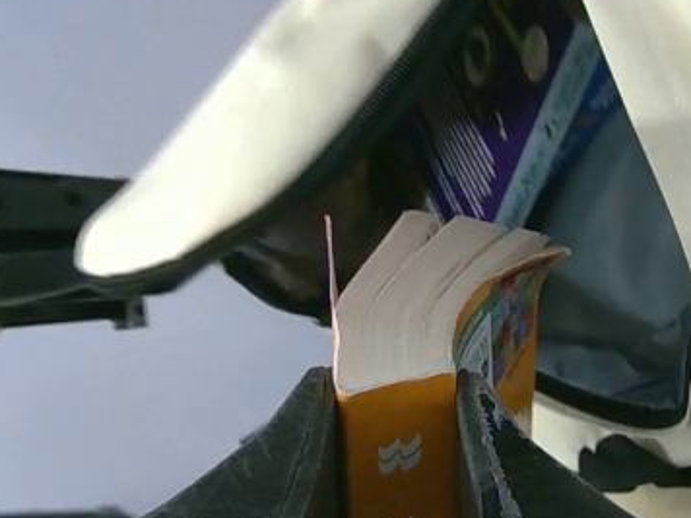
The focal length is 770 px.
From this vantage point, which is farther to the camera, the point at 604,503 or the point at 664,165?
the point at 664,165

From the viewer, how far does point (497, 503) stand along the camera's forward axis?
0.080 m

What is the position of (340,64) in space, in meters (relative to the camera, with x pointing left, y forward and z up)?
(0.001, 0.268, 0.067)

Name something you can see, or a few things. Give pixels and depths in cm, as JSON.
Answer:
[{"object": "orange book", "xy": [443, 293], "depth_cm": 14.2}]

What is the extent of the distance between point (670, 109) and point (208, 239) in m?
0.156

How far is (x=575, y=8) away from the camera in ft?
0.986

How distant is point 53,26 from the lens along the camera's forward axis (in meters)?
0.682

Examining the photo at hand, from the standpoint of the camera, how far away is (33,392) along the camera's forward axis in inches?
29.38

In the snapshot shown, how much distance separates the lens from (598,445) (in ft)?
1.083

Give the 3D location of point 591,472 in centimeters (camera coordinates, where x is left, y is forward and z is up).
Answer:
(-11.3, 34.0, -9.8)

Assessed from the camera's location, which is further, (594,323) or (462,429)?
(594,323)

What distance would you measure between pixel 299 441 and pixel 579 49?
0.255 meters

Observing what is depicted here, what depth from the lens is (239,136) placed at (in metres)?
0.270

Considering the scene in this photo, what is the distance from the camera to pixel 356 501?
82 mm

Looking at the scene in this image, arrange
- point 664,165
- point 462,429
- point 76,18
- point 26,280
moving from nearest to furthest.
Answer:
point 462,429, point 664,165, point 26,280, point 76,18

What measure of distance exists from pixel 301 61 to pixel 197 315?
20.98 inches

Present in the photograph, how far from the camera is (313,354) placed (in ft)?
2.687
